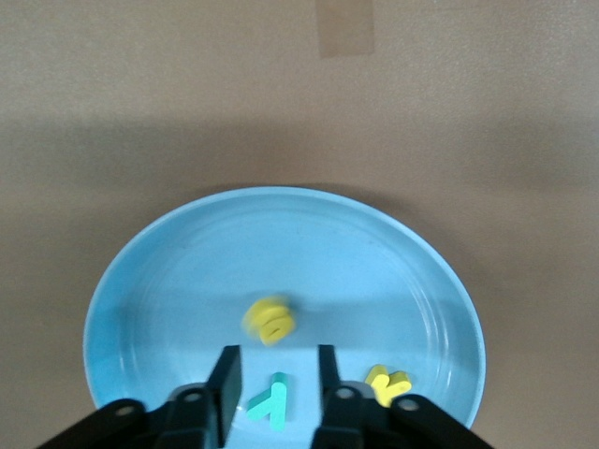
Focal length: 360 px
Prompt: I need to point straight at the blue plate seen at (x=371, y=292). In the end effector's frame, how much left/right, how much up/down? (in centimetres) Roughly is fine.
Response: Right by 4 cm / up by 3 cm

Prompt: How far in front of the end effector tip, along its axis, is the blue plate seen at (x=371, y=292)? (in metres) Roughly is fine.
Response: About 0.02 m

